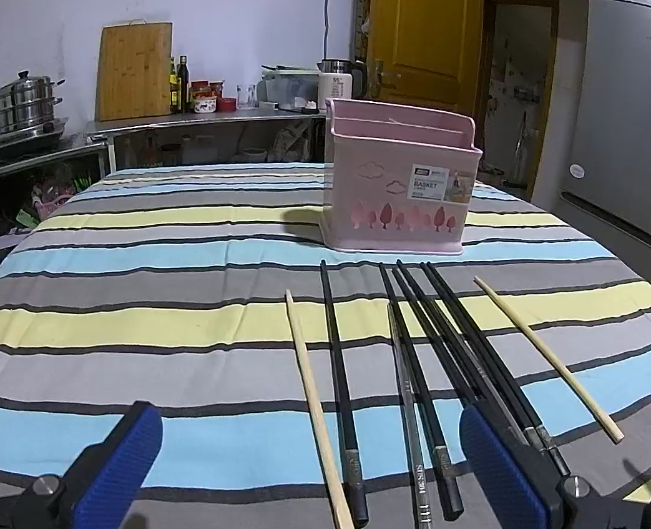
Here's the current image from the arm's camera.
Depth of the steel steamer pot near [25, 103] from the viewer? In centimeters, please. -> 93.1 cm.
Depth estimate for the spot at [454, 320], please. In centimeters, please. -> 27.7 cm.
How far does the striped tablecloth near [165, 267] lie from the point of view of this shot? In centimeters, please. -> 31.0 cm.
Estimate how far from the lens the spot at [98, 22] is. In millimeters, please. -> 1181 mm.
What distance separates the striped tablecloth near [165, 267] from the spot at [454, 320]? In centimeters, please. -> 24.1 cm.
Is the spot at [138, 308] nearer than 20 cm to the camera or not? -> No.
